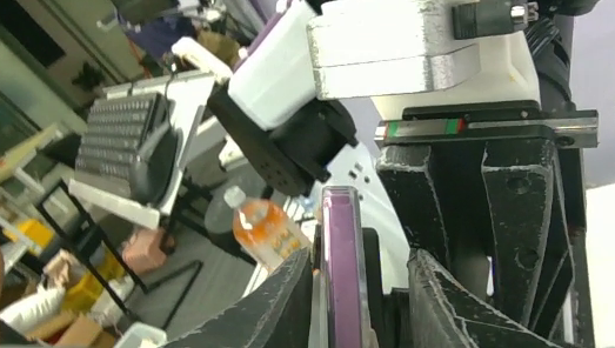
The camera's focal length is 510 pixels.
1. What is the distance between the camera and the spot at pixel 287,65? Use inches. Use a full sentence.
The spot at pixel 287,65 has a depth from the camera of 14.7 inches.
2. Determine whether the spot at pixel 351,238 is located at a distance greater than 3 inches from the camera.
yes
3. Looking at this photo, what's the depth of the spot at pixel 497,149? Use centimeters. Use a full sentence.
The estimated depth of the spot at pixel 497,149 from the camera is 16.6 centimeters.
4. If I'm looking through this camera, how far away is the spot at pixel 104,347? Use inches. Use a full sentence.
The range from the camera to the spot at pixel 104,347 is 104.5 inches.
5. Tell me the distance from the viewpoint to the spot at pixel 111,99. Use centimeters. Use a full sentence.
The distance between the lens and the spot at pixel 111,99 is 84.1 centimeters.
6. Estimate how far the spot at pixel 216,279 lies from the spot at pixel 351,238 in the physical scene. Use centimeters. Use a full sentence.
Taking depth into account, the spot at pixel 351,238 and the spot at pixel 216,279 are 254.8 centimeters apart.
